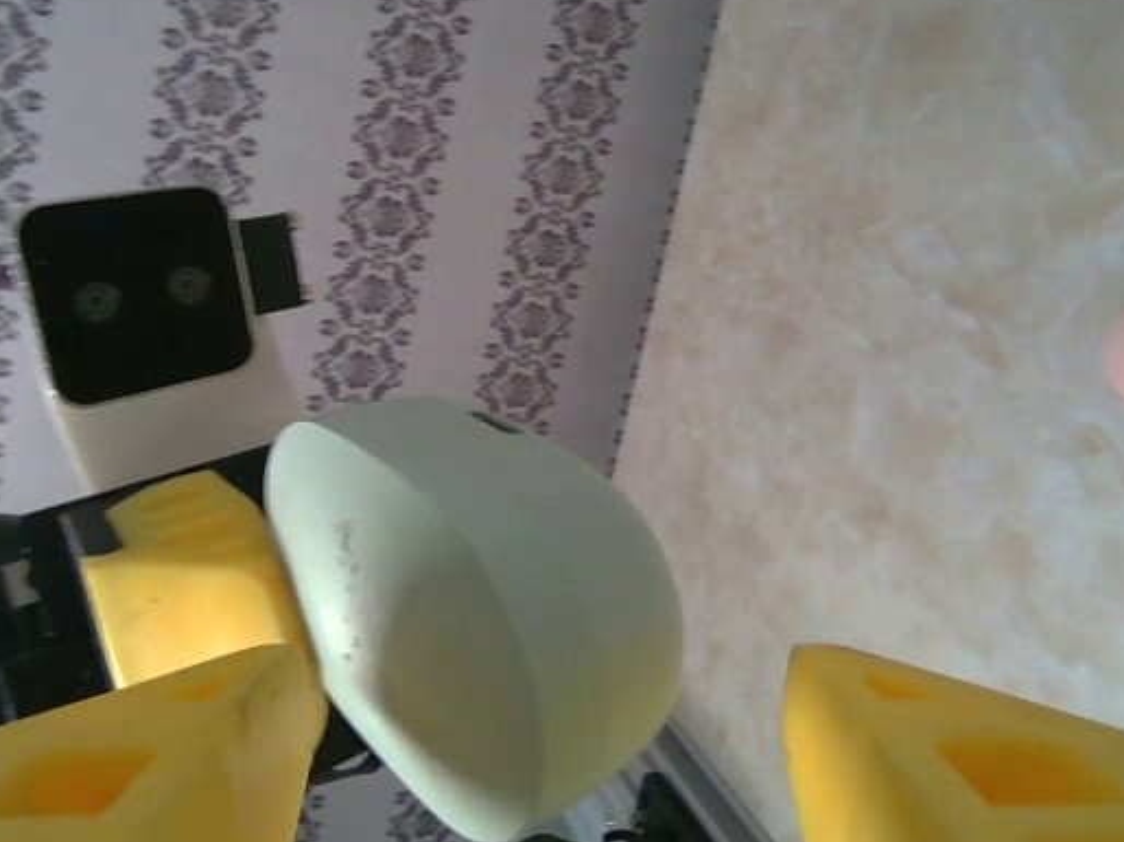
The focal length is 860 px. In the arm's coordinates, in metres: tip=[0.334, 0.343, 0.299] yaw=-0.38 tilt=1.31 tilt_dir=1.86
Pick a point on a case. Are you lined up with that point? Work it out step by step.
Case: at (475, 604)
Spot straight below the gripper: (548, 686)
Error right in the image ≈ 0.010 m, after correcting for the viewing angle (in raw pixels, the point is left of the landing spot)
Error up in the image ≈ 0.007 m
Image right, in the arm's axes = (cos(yaw), sin(yaw)) = (cos(-0.38), sin(-0.38)) = (0.929, -0.371)
Image up, in the arm's axes = (-sin(yaw), cos(yaw)) = (0.371, 0.929)
Move = error right × image right + error up × image up = 0.010 × (0.929, -0.371) + 0.007 × (0.371, 0.929) = (0.012, 0.003) m
New position = tip + move = (0.334, 0.343) + (0.012, 0.003) = (0.346, 0.346) m
Length of the move = √(0.012² + 0.003²) = 0.012 m
Lined up (within 0.02 m)? 0.012 < 0.02, so yes
